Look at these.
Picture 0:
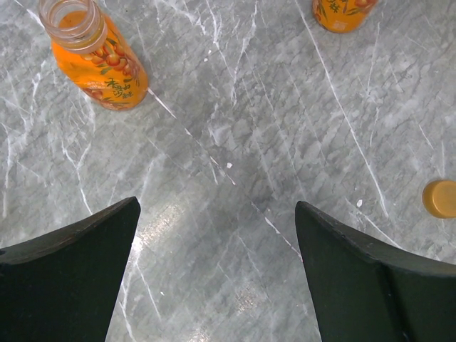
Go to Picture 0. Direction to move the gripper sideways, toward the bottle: left.
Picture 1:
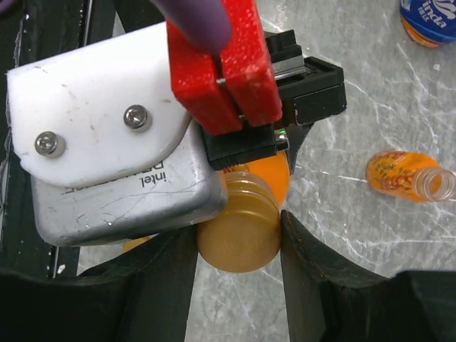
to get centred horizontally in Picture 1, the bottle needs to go left.
